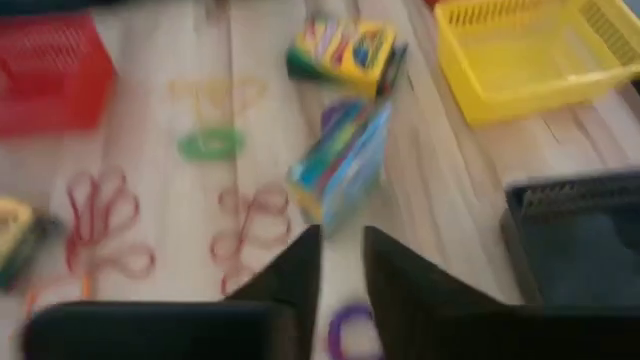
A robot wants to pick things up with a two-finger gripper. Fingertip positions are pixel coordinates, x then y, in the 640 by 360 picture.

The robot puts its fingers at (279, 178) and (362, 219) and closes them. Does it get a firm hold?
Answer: Yes

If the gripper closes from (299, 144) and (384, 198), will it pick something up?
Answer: Yes

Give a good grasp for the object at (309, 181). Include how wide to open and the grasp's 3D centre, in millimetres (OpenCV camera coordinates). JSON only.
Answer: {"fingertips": [[297, 152], [387, 188]], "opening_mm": 67, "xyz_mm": [16, -9, 221]}

